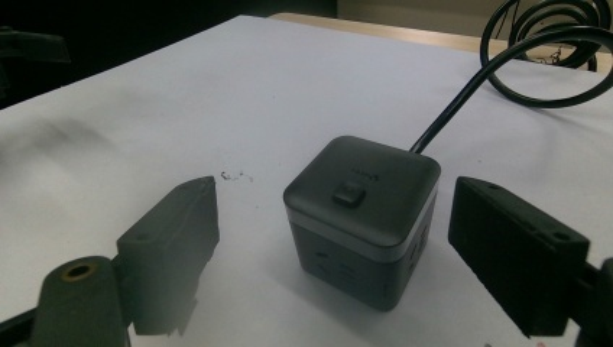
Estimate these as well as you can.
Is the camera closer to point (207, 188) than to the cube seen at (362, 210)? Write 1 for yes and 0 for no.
1
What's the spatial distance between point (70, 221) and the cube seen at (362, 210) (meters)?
0.228m
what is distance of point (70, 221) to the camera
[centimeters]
23.6cm
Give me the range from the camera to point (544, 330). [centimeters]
6.5cm
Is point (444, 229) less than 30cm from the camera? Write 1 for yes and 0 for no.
1
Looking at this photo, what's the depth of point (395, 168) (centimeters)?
14.8cm
